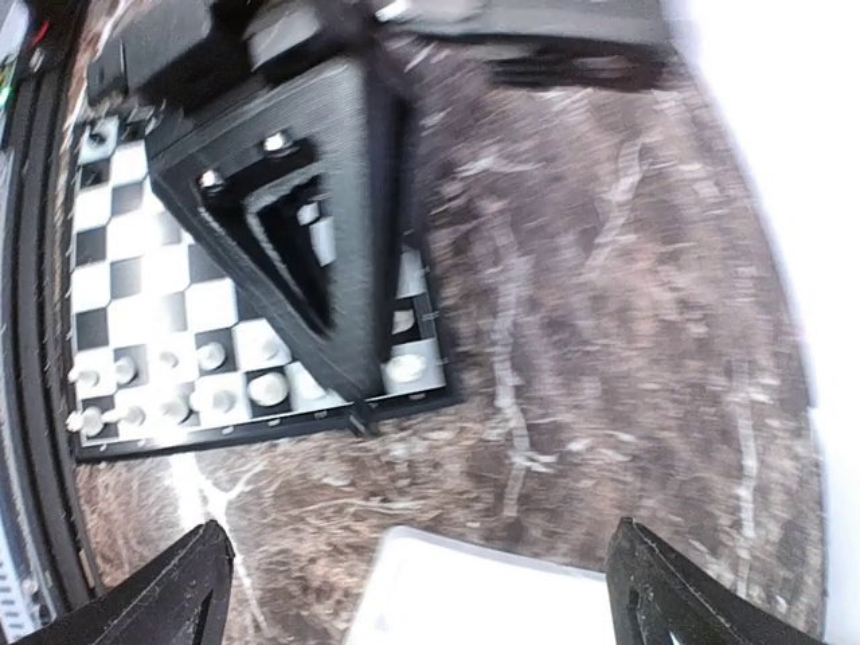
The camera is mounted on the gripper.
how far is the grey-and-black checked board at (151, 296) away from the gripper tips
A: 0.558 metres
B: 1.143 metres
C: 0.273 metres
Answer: C
